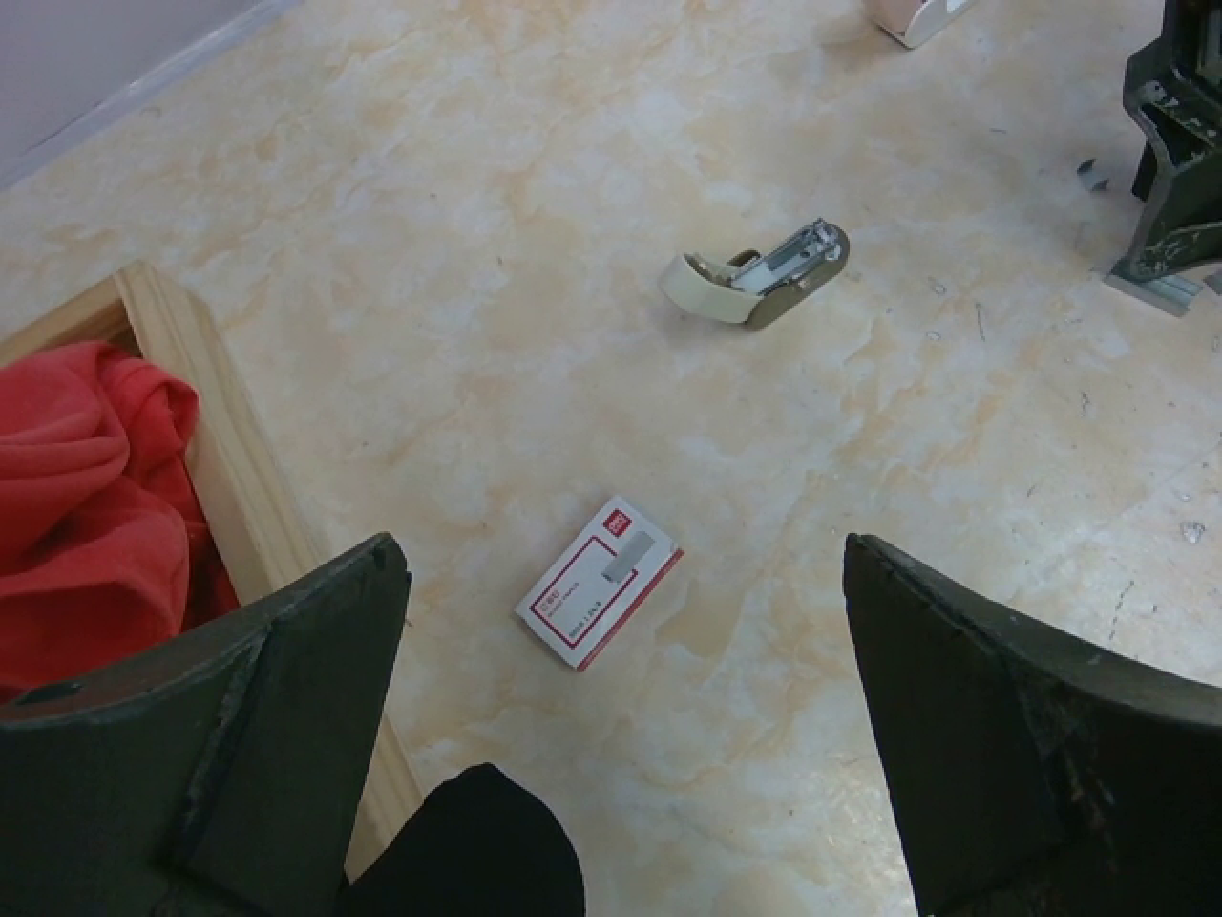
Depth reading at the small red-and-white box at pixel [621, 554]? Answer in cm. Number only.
32.2
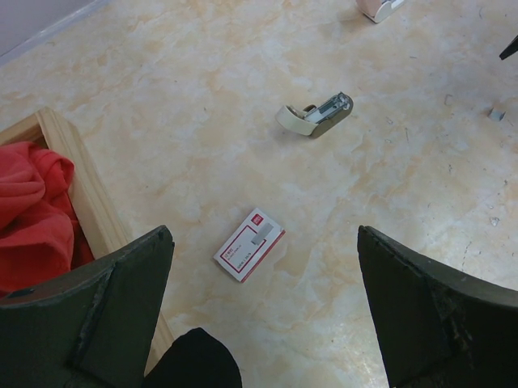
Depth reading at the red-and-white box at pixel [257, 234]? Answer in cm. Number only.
32.1
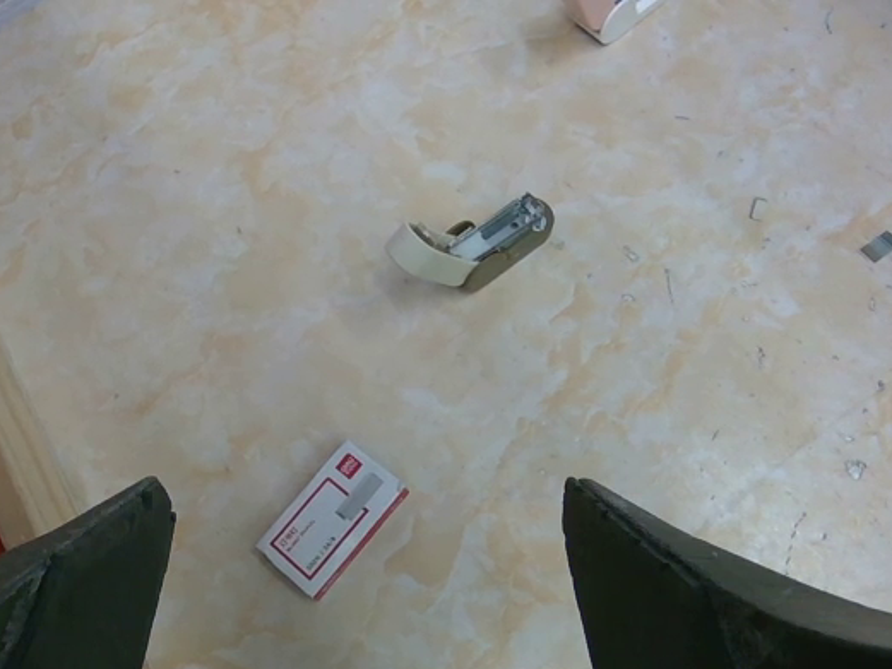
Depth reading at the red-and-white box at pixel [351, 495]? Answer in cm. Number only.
32.0
